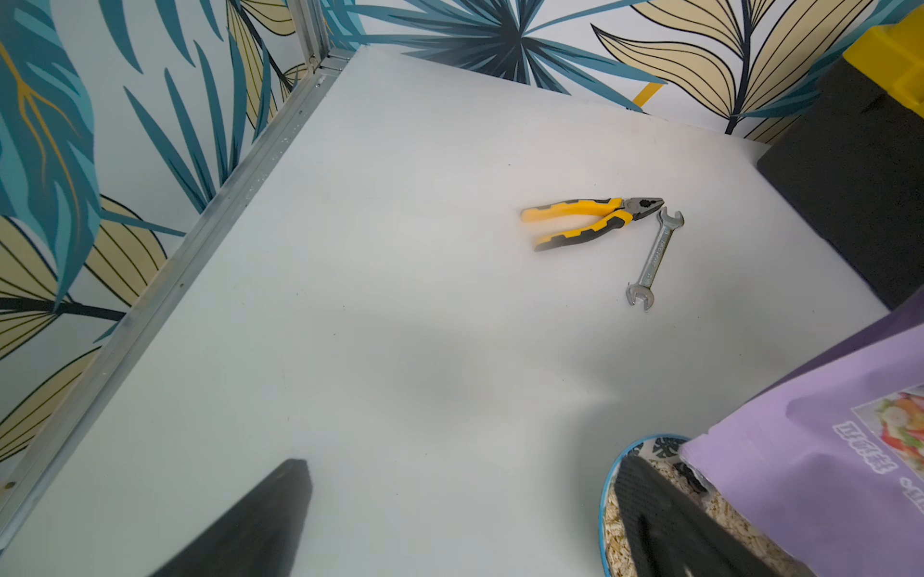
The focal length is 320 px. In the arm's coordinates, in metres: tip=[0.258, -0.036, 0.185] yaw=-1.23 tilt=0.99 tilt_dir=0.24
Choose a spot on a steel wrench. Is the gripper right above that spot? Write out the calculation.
Steel wrench: at (640, 291)
Spot straight below the gripper: (429, 477)
Offset right in the picture ~ 0.210 m
Offset up in the picture ~ 0.157 m
Picture right, in the arm's axes = (cos(yaw), sin(yaw)) = (cos(-1.23), sin(-1.23)) = (0.334, -0.942)
Picture up, in the arm's axes = (-sin(yaw), cos(yaw)) = (0.942, 0.334)
Move = offset right * picture right + offset up * picture up = 0.210 * (0.334, -0.942) + 0.157 * (0.942, 0.334) = (0.218, -0.145) m
New position = tip + move = (0.258, -0.036) + (0.218, -0.145) = (0.476, -0.181) m
Distance to move = sqrt(0.218**2 + (-0.145)**2) = 0.262 m
Lined up (within 0.02 m)? 0.262 >= 0.02, so no
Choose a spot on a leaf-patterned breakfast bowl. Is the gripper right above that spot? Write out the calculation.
Leaf-patterned breakfast bowl: at (659, 447)
Spot straight below the gripper: (429, 477)
Offset right in the picture ~ 0.158 m
Offset up in the picture ~ 0.016 m
Picture right, in the arm's axes = (cos(yaw), sin(yaw)) = (cos(-1.23), sin(-1.23)) = (0.334, -0.942)
Picture up, in the arm's axes = (-sin(yaw), cos(yaw)) = (0.942, 0.334)
Move = offset right * picture right + offset up * picture up = 0.158 * (0.334, -0.942) + 0.016 * (0.942, 0.334) = (0.068, -0.143) m
New position = tip + move = (0.258, -0.036) + (0.068, -0.143) = (0.326, -0.179) m
Distance to move = sqrt(0.068**2 + (-0.143)**2) = 0.158 m
Lined up (within 0.02 m)? 0.158 >= 0.02, so no
